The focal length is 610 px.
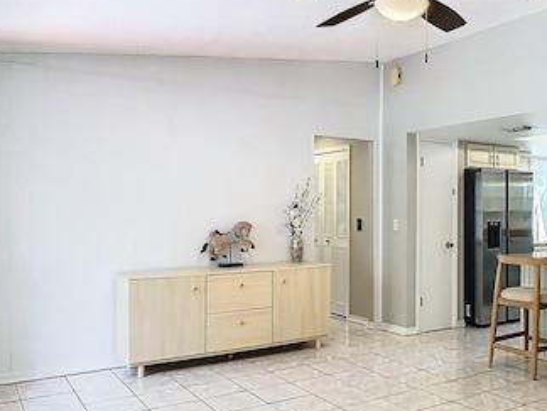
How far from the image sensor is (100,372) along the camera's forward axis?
5.12m

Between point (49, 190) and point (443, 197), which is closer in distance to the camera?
point (49, 190)

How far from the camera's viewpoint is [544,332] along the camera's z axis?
16.5 feet

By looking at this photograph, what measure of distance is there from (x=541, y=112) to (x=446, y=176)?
73.5 inches

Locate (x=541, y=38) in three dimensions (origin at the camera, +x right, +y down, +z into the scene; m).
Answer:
(2.04, -1.28, 4.47)

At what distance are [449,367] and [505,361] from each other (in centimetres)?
55

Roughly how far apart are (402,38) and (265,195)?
1914 mm

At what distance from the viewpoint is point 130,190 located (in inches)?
210

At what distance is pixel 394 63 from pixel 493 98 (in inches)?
61.5

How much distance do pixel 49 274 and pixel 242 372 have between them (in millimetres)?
1673

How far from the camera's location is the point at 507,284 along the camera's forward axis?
20.2 ft

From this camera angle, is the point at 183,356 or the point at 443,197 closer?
the point at 183,356

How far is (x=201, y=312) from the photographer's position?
5.07 metres

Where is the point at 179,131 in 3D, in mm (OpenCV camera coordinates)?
(-786, -641, 5524)

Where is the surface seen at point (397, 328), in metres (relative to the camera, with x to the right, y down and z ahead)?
(1.28, 1.27, 6.17)

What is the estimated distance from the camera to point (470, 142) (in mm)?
6520

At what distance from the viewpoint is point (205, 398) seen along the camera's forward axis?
4.29 m

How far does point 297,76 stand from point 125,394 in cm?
328

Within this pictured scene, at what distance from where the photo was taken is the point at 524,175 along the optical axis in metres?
6.60

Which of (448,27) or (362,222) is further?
(362,222)

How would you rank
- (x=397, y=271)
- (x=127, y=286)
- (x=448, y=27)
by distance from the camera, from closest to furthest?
(x=448, y=27) < (x=127, y=286) < (x=397, y=271)

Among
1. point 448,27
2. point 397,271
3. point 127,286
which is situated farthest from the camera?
point 397,271

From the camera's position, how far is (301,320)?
552 cm
